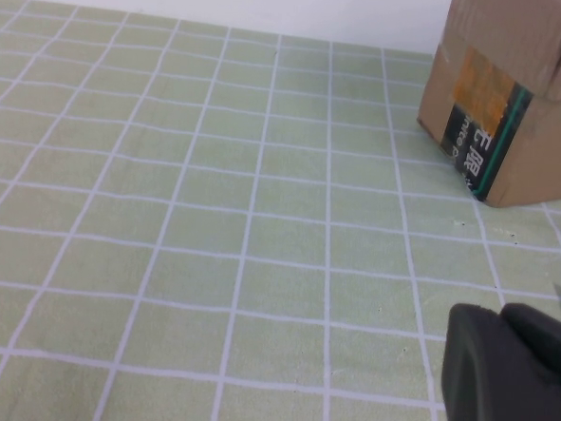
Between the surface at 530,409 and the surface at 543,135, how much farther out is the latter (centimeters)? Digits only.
26.5
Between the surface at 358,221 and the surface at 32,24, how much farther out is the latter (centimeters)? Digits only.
15.6
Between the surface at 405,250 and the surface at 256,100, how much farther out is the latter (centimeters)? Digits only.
11.5
